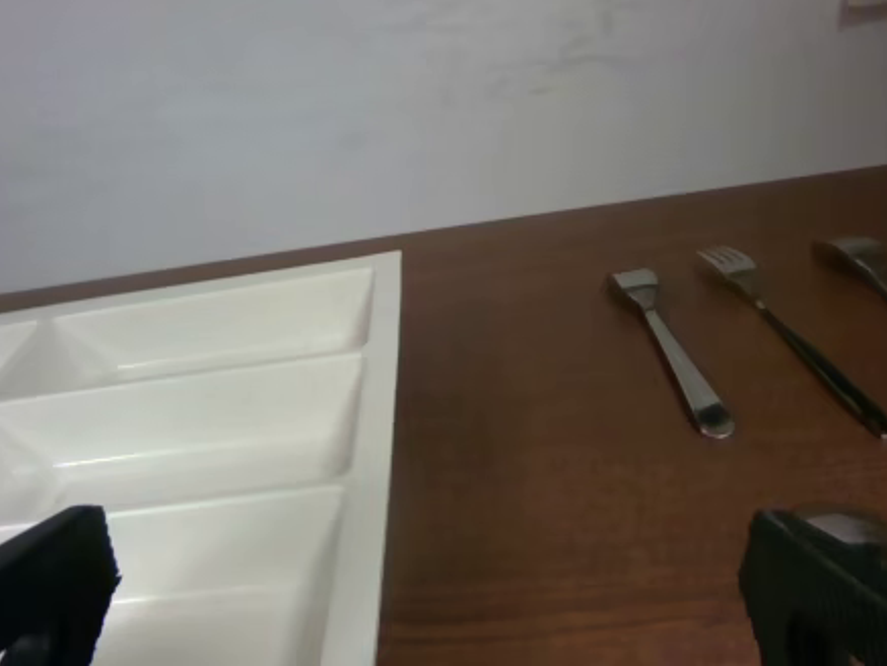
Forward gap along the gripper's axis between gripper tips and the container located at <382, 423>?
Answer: 155 mm
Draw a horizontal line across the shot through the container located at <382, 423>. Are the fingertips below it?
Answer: yes
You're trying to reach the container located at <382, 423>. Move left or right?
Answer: left
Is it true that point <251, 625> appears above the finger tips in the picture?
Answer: no
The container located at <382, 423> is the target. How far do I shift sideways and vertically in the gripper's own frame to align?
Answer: left 17 mm, down 89 mm
